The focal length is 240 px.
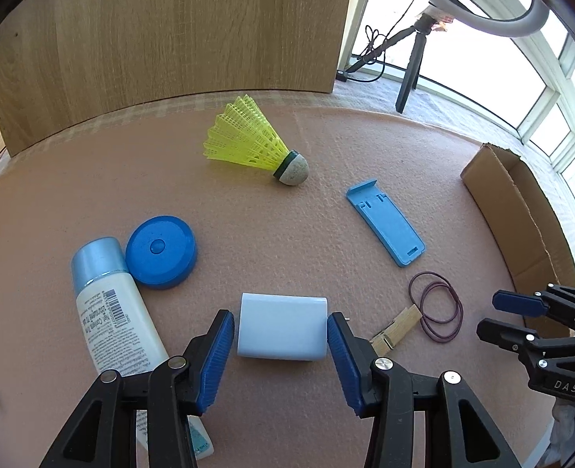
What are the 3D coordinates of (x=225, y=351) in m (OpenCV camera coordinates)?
(-0.028, 0.054, 0.099)

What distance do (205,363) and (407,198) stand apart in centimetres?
21.8

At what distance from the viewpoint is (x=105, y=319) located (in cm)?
9.5

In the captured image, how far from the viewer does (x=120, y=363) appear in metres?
0.088

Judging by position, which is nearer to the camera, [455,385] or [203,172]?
[455,385]

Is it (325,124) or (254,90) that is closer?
(325,124)

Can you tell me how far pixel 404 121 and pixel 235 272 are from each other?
311 mm

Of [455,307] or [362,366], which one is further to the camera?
[455,307]

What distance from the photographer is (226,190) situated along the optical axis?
18.5cm

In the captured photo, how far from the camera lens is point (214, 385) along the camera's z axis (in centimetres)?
7.5

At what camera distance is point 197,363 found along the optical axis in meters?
0.073

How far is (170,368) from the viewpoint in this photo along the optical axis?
67 millimetres

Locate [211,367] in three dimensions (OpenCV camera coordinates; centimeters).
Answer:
(-2.8, 4.9, 7.6)

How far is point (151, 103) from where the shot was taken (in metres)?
0.247

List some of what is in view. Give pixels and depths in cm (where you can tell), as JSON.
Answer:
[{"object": "round blue lid", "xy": [161, 252], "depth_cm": 13.6}, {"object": "white bottle", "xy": [119, 323], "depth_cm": 9.8}, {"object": "wooden panel", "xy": [170, 40]}, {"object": "white rectangular charger block", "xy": [282, 327], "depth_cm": 11.6}, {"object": "yellow shuttlecock", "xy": [254, 142], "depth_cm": 16.8}]

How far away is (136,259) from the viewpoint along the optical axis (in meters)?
0.131

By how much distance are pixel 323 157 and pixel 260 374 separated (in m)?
0.189

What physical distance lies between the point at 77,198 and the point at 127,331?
0.514 feet
